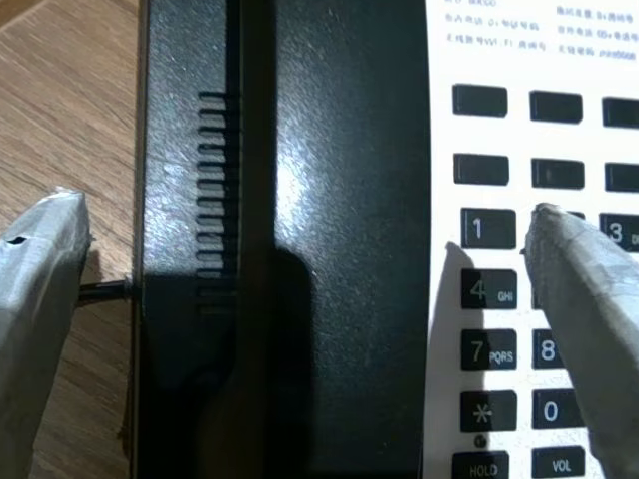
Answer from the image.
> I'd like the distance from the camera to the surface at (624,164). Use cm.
17.9
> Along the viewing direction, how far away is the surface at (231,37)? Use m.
0.157
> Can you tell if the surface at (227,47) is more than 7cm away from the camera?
yes
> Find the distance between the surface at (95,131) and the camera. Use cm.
19.4
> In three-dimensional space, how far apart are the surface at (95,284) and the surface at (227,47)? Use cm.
7.6
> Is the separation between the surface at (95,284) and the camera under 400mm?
yes
